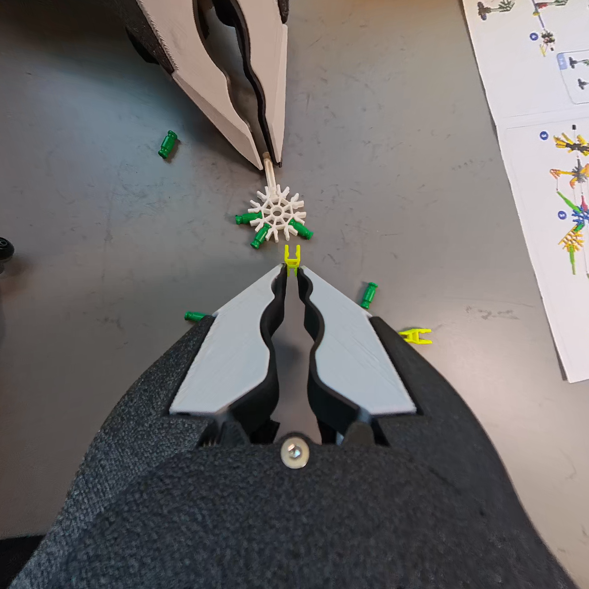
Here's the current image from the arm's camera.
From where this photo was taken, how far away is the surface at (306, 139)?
about 17.6 cm
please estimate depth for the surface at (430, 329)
about 16.5 cm
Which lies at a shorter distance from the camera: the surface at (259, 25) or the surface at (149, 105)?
the surface at (259, 25)
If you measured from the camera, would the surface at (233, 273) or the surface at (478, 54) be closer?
the surface at (233, 273)
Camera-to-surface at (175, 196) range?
about 16.6 cm
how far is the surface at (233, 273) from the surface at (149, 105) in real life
about 13.2 cm
